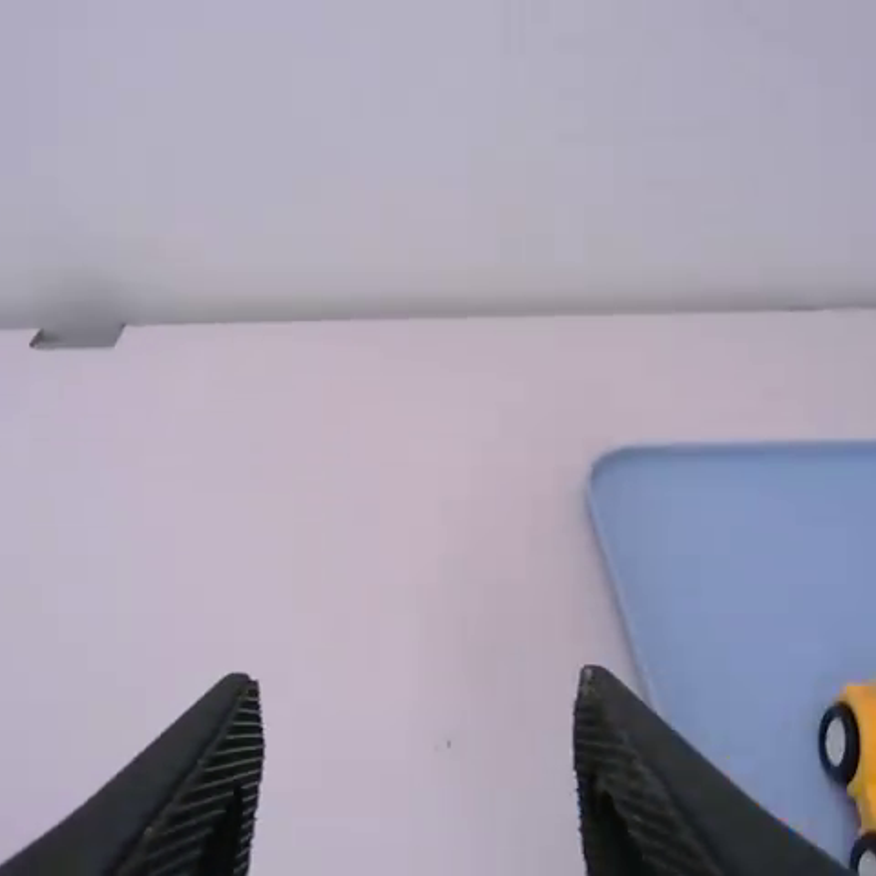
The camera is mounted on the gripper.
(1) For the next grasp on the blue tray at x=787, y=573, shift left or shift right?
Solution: right
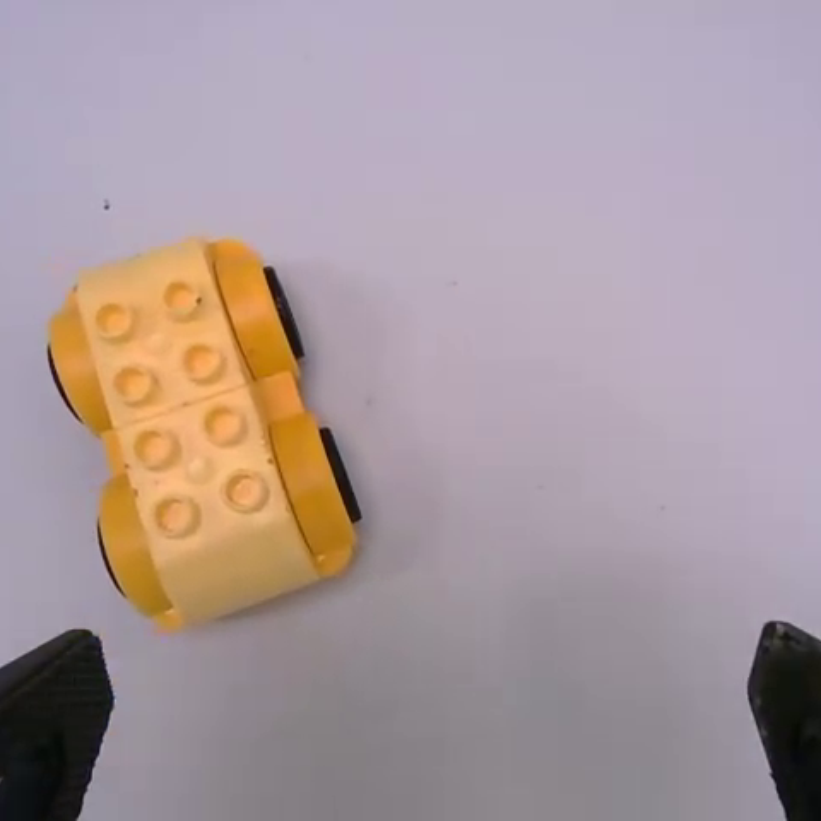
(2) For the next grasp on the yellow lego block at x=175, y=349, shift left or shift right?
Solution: left
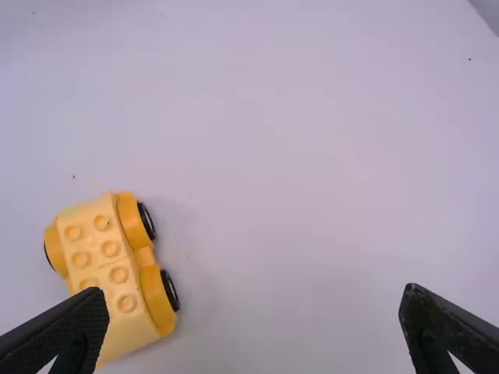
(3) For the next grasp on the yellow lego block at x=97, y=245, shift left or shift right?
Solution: left
